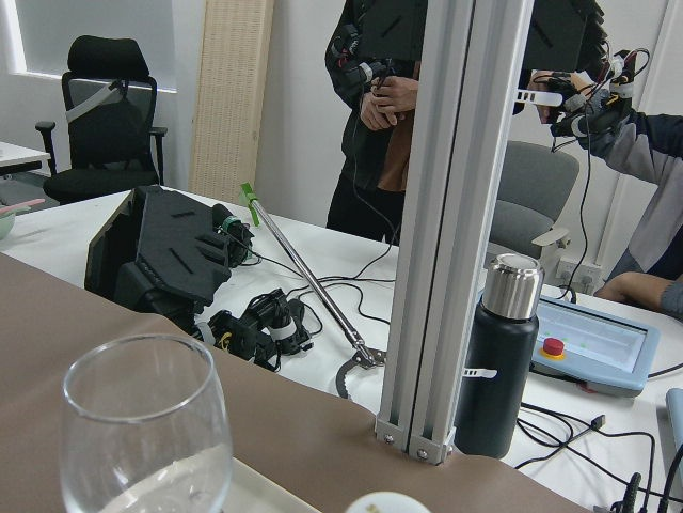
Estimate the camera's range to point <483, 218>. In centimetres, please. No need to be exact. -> Depth: 35 centimetres.
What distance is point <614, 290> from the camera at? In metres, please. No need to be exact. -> It's roughly 1.11 metres from the lens.
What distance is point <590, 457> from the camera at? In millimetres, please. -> Looks like 600 millimetres.
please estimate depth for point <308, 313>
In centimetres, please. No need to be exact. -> Close to 88 centimetres.
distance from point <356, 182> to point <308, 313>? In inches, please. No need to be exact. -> 23 inches
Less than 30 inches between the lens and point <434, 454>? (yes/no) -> yes
